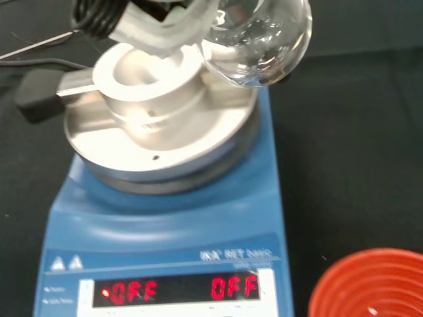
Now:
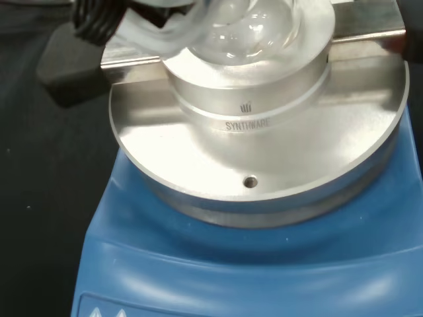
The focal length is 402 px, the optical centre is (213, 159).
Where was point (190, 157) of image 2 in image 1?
[120, 148]
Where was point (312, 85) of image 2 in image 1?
[194, 96]
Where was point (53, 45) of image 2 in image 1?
[26, 83]
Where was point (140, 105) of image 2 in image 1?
[86, 119]
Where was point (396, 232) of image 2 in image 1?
[254, 186]
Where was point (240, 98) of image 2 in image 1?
[147, 106]
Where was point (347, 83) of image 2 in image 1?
[219, 96]
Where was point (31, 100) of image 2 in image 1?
[6, 137]
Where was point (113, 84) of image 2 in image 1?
[67, 107]
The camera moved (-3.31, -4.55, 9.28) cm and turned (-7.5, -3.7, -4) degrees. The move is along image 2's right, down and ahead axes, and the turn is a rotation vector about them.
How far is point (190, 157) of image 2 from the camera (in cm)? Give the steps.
Match in image 1: (120, 148)
Lens distortion: small
Without the rotation = (120, 148) rotated by (7.5, 3.7, 4) degrees = (149, 90)
Disparity in y = 90 - 157 = -67 px
Pixels from centre = 90 - 159 = -69 px
Depth = (focal length · move down - pixels from centre · move ahead) / disparity = (402 · (-4.55) - (-69) · 9.28) / (-67) = (-1829.1 - (-640.32)) / (-67) = -1188.78 / (-67) = 17.7 cm
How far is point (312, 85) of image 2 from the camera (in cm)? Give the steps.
Match in image 1: (194, 96)
Lens distortion: small
Without the rotation = (194, 96) rotated by (7.5, 3.7, 4) degrees = (226, 40)
Disparity in x = 226 - 312 = -86 px
Pixels from centre = 226 - 213 = 13 px
Depth = (focal length · move right - pixels from centre · move ahead) / disparity = (402 · (-3.31) - 13 · 9.28) / (-86) = (-1330.62 - 120.64) / (-86) = -1451.26 / (-86) = 16.9 cm
